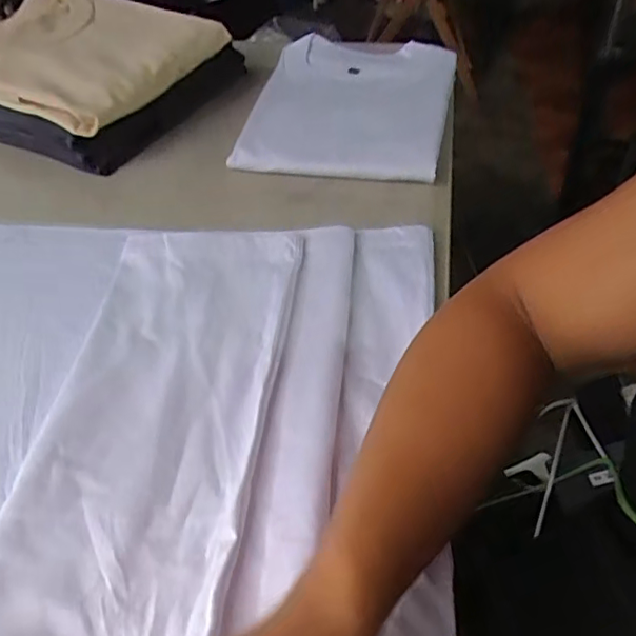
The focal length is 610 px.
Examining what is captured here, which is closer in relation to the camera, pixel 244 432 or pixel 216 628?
pixel 216 628

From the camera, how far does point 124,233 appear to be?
0.561 meters

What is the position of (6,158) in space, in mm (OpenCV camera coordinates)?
(-358, -184, 712)

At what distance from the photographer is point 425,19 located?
2374 millimetres

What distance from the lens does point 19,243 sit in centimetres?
56.8

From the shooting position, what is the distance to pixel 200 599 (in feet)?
1.082

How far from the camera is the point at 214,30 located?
0.685 meters

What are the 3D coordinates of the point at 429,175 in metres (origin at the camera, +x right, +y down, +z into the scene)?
(0.111, -0.143, 0.611)

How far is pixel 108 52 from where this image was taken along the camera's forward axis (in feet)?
2.161

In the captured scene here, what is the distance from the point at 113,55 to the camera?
65.3cm

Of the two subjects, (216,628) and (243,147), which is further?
(243,147)

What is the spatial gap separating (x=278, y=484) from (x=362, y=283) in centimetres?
19.4

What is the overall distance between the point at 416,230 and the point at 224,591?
341 millimetres

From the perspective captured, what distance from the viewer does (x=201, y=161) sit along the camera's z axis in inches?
29.48

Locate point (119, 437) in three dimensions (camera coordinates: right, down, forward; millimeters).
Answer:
(-131, 79, 405)

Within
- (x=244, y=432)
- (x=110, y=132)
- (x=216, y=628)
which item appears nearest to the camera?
(x=216, y=628)

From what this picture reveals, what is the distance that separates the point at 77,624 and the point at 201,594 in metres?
0.065

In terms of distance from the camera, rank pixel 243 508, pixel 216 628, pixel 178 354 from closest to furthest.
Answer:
pixel 216 628 → pixel 243 508 → pixel 178 354

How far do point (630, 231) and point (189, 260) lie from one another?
1.138 feet

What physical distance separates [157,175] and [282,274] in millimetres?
261

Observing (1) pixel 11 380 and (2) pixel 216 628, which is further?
(1) pixel 11 380

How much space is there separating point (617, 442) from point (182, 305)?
1.169 feet

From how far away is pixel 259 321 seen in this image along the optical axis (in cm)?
47.3
